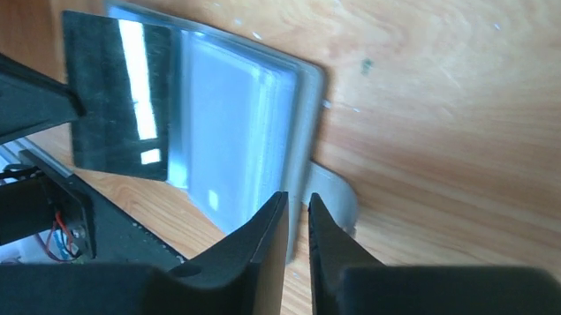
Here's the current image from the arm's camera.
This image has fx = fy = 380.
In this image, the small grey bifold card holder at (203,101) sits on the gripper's left.
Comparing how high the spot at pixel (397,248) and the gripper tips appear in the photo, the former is lower.
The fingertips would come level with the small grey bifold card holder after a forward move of 5.9 cm.
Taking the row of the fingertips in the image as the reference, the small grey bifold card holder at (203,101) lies above it.
